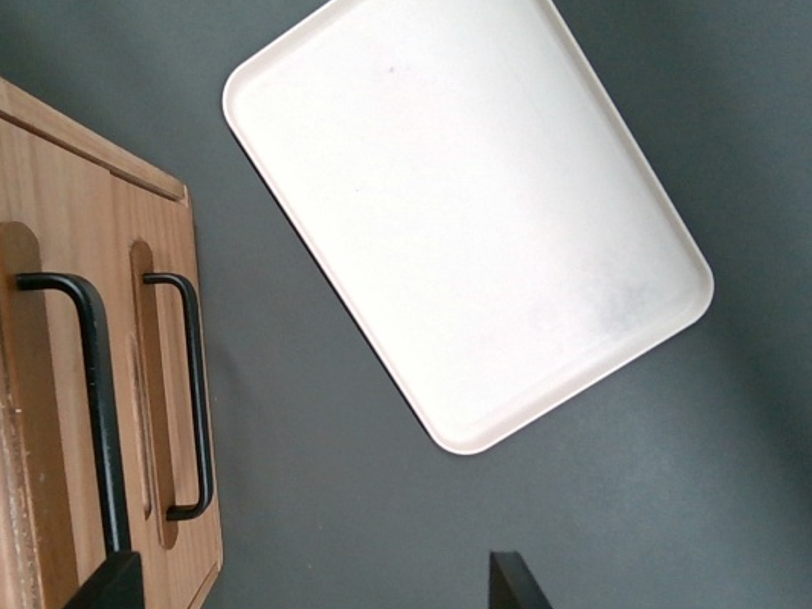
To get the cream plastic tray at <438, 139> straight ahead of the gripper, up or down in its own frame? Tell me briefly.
The gripper should go up.
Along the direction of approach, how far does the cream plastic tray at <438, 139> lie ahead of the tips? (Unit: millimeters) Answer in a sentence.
The approach depth from the fingertips to the cream plastic tray at <438, 139> is about 359 mm.
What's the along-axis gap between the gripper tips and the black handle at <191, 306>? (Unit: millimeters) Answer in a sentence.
In the pointing direction, the distance still to close between the jaws and the black handle at <191, 306> is 237 mm.
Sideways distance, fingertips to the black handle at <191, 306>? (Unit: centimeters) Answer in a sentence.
The lateral move that lines the hand up with the black handle at <191, 306> is 9.3 cm left.
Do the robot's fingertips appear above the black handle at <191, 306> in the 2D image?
No.
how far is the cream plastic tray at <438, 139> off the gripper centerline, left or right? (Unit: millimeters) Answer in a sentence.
To be in line with the cream plastic tray at <438, 139>, the fingertips should slide 84 mm right.
